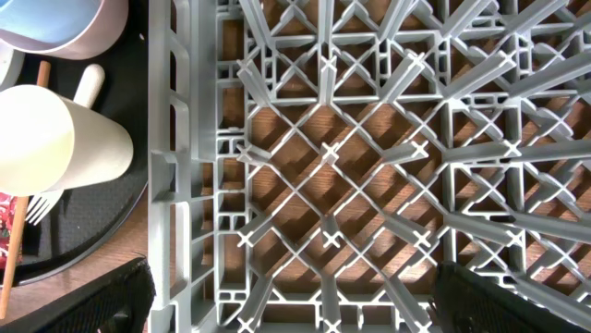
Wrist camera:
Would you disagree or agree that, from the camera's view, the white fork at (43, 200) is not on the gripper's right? Agree
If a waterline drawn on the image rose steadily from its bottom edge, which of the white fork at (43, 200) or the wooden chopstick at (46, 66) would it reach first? The white fork
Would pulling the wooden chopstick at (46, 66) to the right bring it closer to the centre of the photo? Yes
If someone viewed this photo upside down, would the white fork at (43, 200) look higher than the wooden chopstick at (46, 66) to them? Yes
